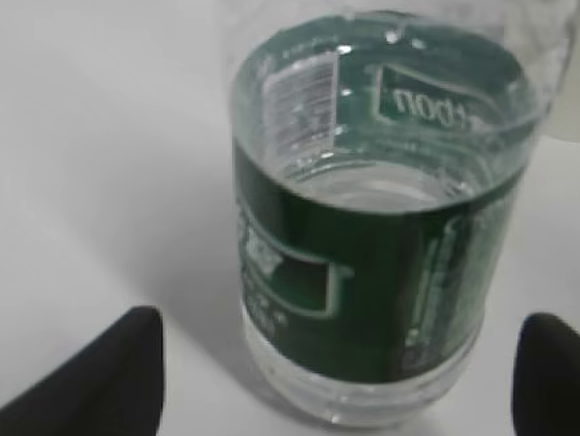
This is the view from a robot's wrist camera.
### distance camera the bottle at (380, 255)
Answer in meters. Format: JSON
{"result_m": 0.110}

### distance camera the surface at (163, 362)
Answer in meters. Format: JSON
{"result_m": 0.123}

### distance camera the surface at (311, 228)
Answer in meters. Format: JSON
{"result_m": 0.109}

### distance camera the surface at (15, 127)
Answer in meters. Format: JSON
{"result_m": 0.233}

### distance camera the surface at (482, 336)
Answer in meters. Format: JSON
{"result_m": 0.177}

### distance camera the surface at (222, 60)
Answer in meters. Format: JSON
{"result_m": 0.264}

